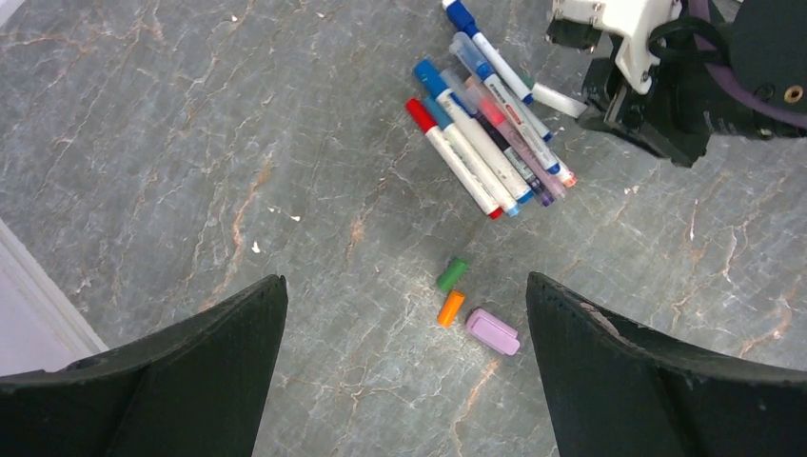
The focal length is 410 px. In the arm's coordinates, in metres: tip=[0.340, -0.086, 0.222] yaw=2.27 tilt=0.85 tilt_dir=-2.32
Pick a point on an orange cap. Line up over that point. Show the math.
Orange cap: at (455, 299)
Where the gripper would land: (440, 241)
Gap right in the picture ≈ 0.013 m
Gap up in the picture ≈ -0.049 m
Picture right, in the arm's axes = (cos(yaw), sin(yaw)) = (cos(2.27), sin(2.27)) = (-0.644, 0.765)
Picture up, in the arm's axes = (-sin(yaw), cos(yaw)) = (-0.765, -0.644)
Move = gap right × picture right + gap up × picture up = 0.013 × (-0.644, 0.765) + (-0.049) × (-0.765, -0.644) = (0.029, 0.042) m
Target = tip + move = (0.340, -0.086) + (0.029, 0.042) = (0.369, -0.044) m
Distance to move = √(0.029² + 0.042²) = 0.051 m
Lined up already (within 0.02 m)? 0.051 ≥ 0.02, so no
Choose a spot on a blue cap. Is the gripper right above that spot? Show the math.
Blue cap: at (441, 118)
Where the gripper would land: (440, 241)
Gap right in the picture ≈ 0.002 m
Gap up in the picture ≈ 0.103 m
Picture right, in the arm's axes = (cos(yaw), sin(yaw)) = (cos(2.27), sin(2.27)) = (-0.644, 0.765)
Picture up, in the arm's axes = (-sin(yaw), cos(yaw)) = (-0.765, -0.644)
Move = gap right × picture right + gap up × picture up = 0.002 × (-0.644, 0.765) + 0.103 × (-0.765, -0.644) = (-0.080, -0.065) m
Target = tip + move = (0.340, -0.086) + (-0.080, -0.065) = (0.260, -0.151) m
Distance to move = √((-0.080)² + (-0.065)²) = 0.103 m
Lined up (within 0.02 m)? 0.103 ≥ 0.02, so no
